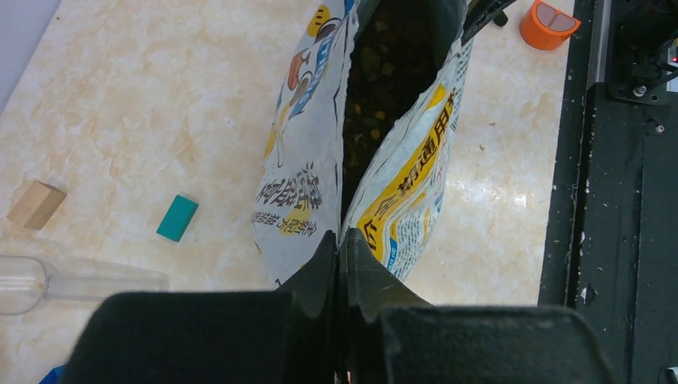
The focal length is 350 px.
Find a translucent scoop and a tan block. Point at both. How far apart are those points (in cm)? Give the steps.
Translucent scoop: at (31, 282), depth ≈ 37.7 cm
Tan block: at (31, 212), depth ≈ 39.1 cm
Offset across the image ≈ 7.7 cm
Depth offset = 39.1 - 37.7 = 1.4 cm
Total distance = sqrt(offset across the image^2 + depth offset^2) = sqrt(7.7^2 + 1.4^2) = 7.8 cm
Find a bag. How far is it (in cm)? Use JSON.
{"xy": [394, 208], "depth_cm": 18.3}
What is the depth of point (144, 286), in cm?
39.3
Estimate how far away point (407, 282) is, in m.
0.39
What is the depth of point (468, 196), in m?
0.42
